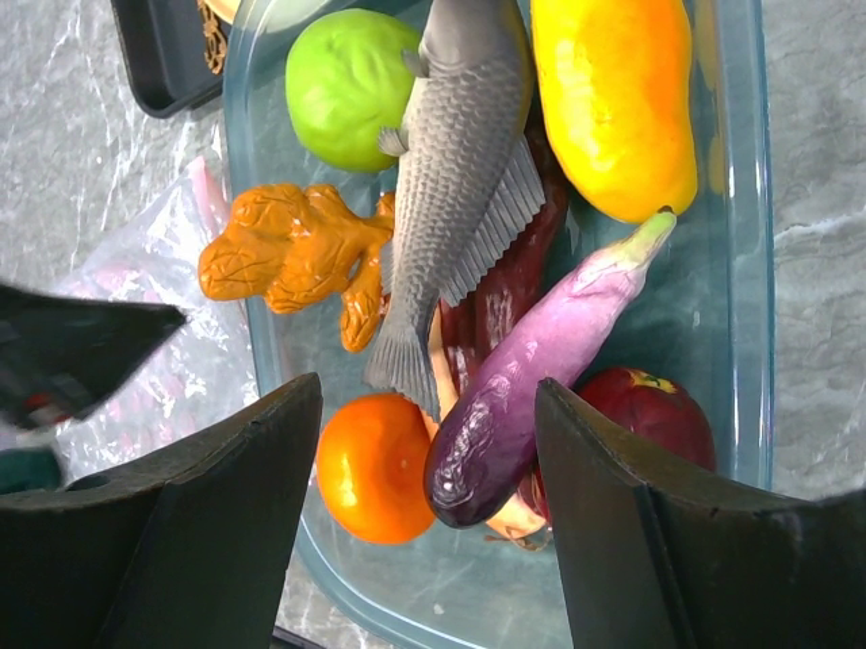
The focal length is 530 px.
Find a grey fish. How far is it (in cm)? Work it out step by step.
Position in the image: (470, 192)
Opposite edges: (395, 205), (534, 213)
Size in the image = √((534 − 395)² + (213 − 205)²) = 139 px
True size ≈ 6.6 cm
Depth = focal length × true size / size in the image = 530 × 6.6 / 139 = 25.2 cm
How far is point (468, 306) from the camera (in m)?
0.277
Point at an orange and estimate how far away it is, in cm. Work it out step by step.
Position in the image: (374, 445)
Opposite edges: (369, 395), (377, 542)
Size in the image = √((377 − 369)² + (542 − 395)²) = 147 px
True size ≈ 8.0 cm
Depth = focal length × true size / size in the image = 530 × 8.0 / 147 = 28.8 cm
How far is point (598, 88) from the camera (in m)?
0.211
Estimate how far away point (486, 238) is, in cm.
24.0
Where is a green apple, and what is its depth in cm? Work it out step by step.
Position in the image: (349, 80)
Opposite edges: (286, 74), (406, 101)
Size in the image = √((406 − 286)² + (101 − 74)²) = 123 px
True size ≈ 6.3 cm
Depth = focal length × true size / size in the image = 530 × 6.3 / 123 = 27.1 cm
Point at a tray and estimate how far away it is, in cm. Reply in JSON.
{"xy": [160, 33], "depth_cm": 42.6}
